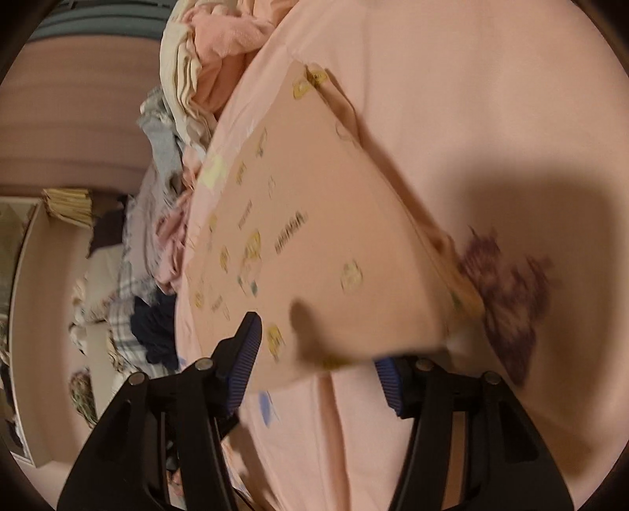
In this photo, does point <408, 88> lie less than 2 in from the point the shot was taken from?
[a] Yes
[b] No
b
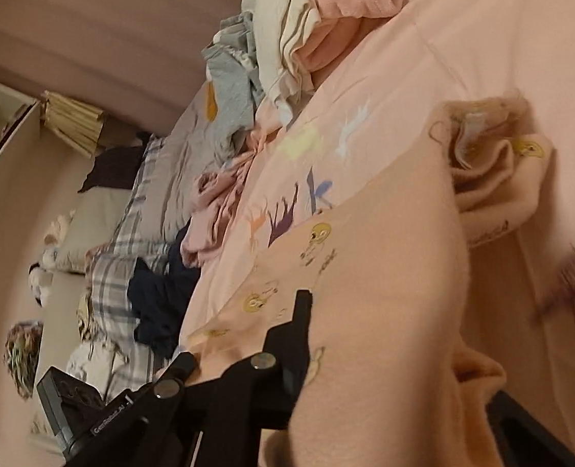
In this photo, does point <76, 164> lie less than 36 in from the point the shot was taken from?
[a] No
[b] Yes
a
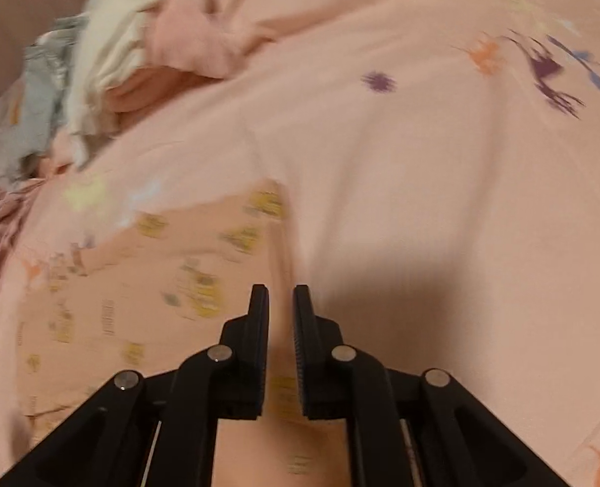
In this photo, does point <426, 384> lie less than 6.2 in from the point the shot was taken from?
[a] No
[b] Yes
b
